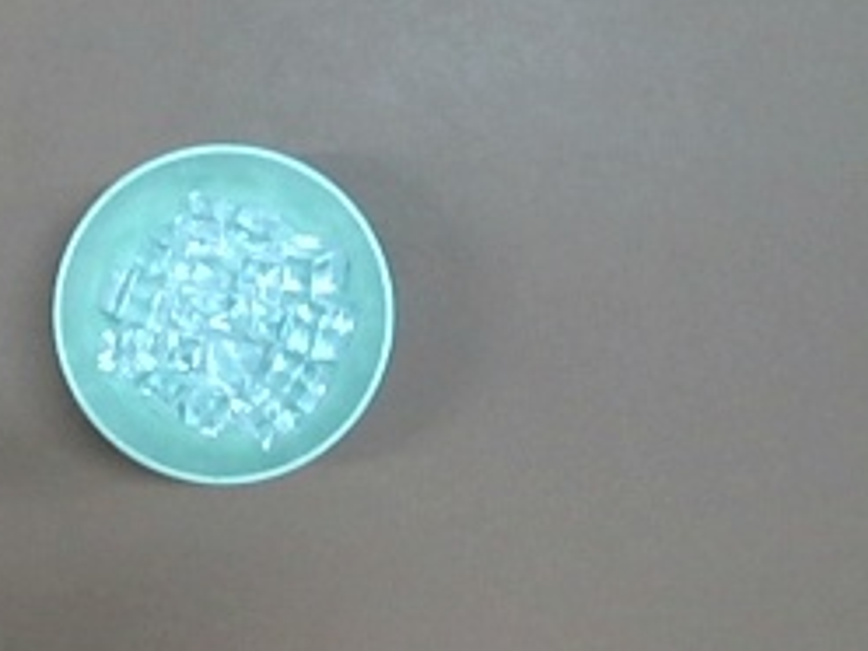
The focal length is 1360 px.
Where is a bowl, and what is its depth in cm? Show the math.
Location: (285, 218)
Edge pixels: (54, 315), (393, 315)
Size in pixels = 393 - 54 = 339 px
Physical size: about 13.5 cm
Depth = focal length * physical size / size in pixels = 1360 * 13.5 / 339 = 54.2 cm
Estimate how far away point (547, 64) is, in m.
0.573
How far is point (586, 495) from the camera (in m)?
0.598
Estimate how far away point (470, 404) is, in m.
0.592
